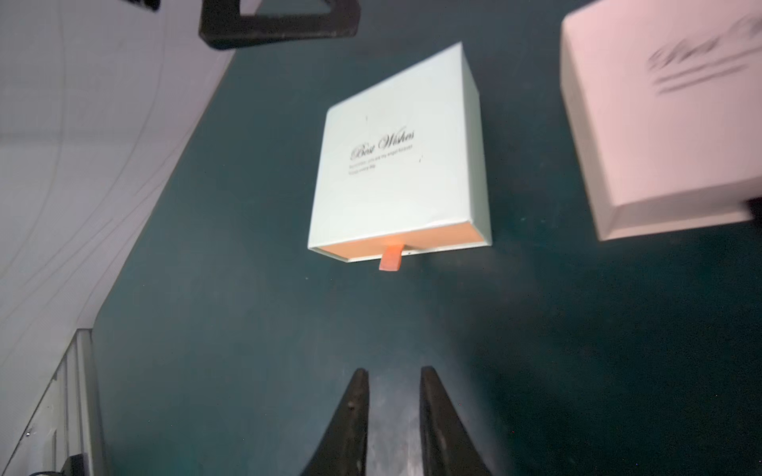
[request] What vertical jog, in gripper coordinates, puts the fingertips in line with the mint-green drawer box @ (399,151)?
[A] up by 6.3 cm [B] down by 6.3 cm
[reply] [A]
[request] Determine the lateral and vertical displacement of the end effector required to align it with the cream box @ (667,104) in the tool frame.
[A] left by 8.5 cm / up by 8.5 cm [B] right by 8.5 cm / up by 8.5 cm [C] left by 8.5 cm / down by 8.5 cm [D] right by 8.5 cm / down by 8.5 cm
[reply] [B]
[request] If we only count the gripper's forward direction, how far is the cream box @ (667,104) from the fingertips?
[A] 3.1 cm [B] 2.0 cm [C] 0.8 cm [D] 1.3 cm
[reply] [A]
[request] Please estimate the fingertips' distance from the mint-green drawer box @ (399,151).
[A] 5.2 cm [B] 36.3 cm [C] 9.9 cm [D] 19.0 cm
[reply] [C]
